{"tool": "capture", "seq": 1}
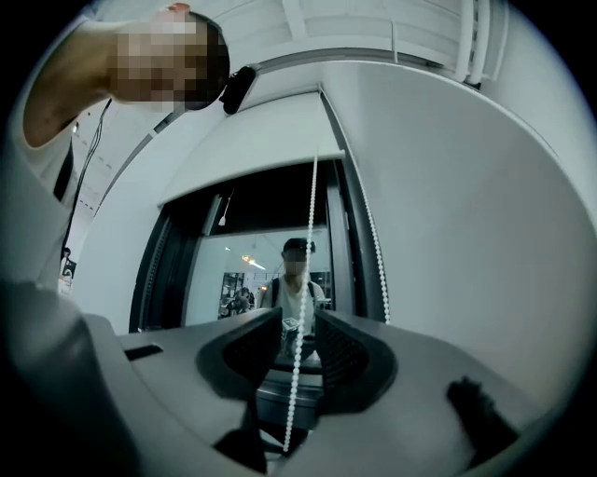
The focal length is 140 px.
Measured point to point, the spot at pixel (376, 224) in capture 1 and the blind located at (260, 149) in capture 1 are 41 centimetres apart.
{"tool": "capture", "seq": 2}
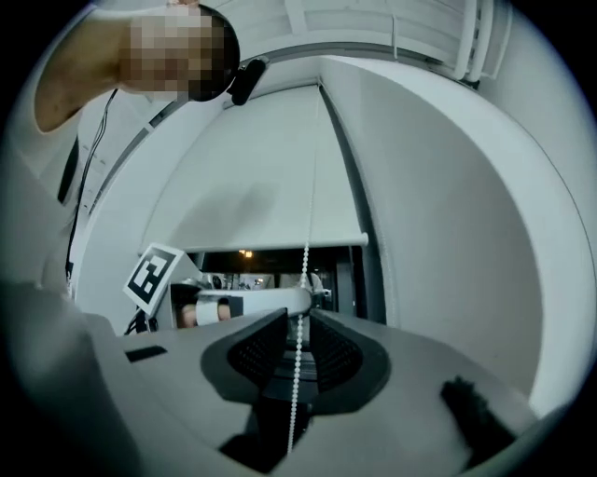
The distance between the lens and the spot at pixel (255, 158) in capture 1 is 38 centimetres.
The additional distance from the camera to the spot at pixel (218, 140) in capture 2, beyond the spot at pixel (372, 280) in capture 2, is 29 centimetres.
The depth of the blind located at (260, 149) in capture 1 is 41 centimetres.
